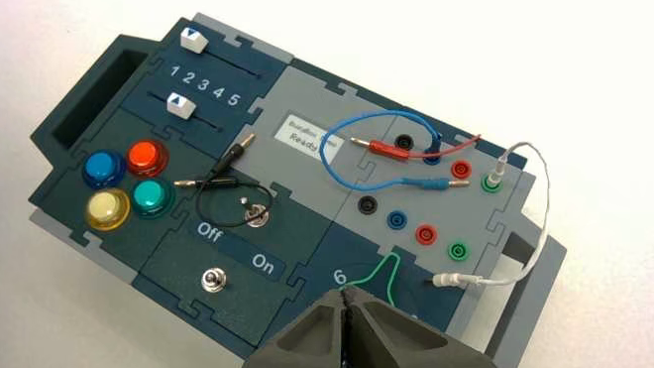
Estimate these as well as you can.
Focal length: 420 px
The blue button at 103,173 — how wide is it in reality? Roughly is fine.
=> About 0.03 m
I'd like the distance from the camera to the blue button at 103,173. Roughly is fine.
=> About 0.31 m
